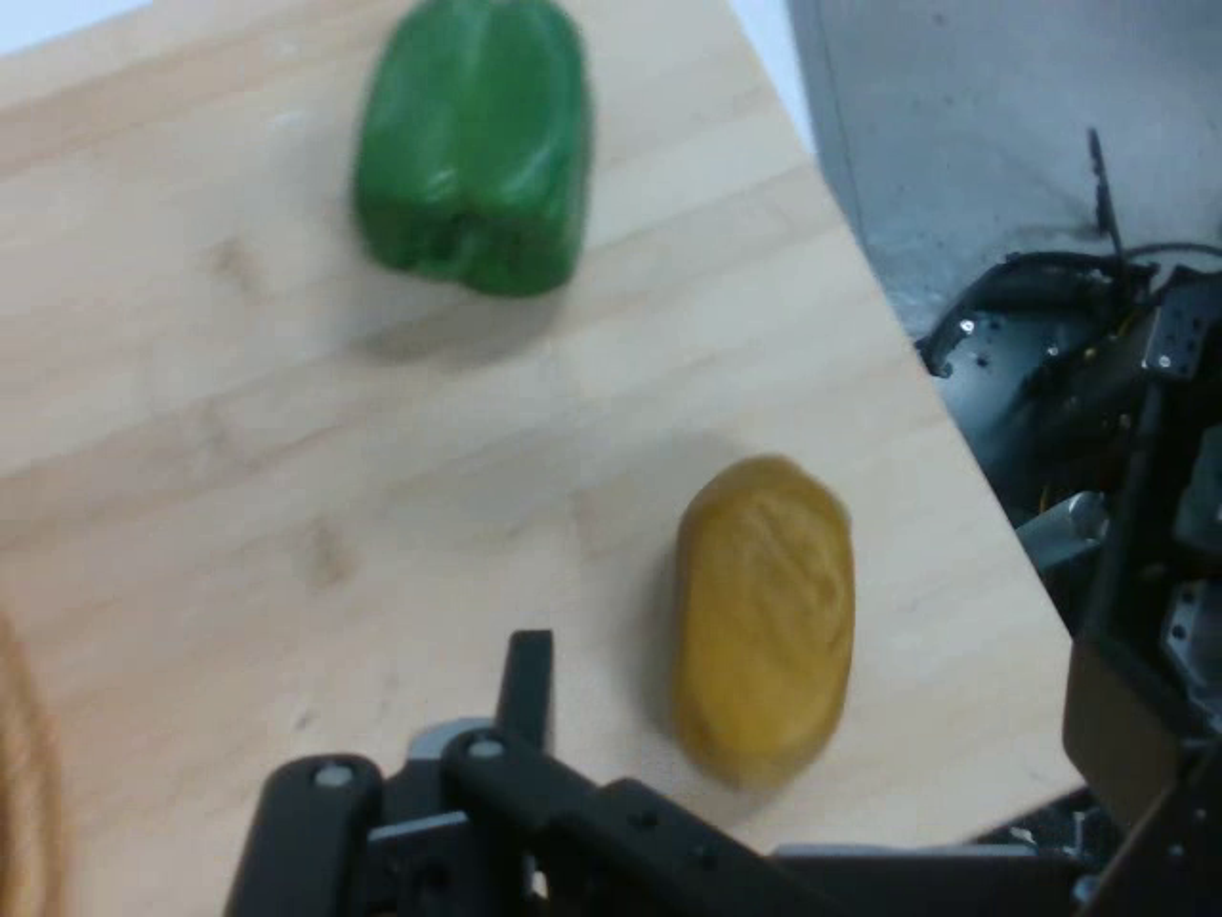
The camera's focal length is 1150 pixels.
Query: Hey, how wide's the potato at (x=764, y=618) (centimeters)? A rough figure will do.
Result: approx. 5 cm
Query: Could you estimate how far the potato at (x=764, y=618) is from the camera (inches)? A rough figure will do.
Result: approx. 12 in
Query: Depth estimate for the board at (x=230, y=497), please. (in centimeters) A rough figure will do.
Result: approx. 35 cm
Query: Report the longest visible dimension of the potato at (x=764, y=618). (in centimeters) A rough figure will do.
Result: approx. 9 cm
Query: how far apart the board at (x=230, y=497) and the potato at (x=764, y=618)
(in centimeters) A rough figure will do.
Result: approx. 17 cm
